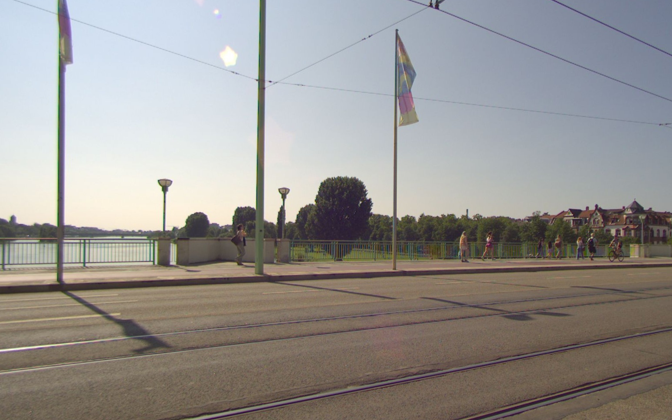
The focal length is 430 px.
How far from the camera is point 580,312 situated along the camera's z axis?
7.53 m

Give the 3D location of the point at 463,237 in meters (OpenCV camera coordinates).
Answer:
(7.19, 1.49, 23.85)

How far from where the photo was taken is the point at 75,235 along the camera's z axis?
1666cm

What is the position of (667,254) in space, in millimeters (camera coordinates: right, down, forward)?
(26939, 3486, 34077)

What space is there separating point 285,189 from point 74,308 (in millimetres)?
13231

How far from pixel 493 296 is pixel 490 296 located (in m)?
0.12

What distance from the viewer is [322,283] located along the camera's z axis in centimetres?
1260

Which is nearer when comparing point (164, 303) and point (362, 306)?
point (362, 306)

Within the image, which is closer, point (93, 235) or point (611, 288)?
point (611, 288)

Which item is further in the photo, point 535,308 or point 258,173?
point 258,173

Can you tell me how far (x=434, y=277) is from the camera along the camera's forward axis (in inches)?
586

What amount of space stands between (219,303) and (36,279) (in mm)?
6498

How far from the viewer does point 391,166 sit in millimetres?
18327

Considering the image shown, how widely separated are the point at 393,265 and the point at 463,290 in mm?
7929

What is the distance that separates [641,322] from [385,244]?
16977 mm

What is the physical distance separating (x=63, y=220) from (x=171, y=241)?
587cm

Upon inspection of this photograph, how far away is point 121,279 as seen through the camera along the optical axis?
12.7 meters

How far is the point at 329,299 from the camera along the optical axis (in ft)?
31.6

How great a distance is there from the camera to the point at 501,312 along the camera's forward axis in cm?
762

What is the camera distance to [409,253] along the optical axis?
24504 mm

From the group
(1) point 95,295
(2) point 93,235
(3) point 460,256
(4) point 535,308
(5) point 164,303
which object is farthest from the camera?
(3) point 460,256

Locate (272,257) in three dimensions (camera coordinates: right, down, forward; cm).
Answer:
(-300, 218, 2025)

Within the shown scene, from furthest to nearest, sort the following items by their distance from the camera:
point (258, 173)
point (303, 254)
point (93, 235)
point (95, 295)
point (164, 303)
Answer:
point (303, 254) > point (93, 235) > point (258, 173) > point (95, 295) > point (164, 303)
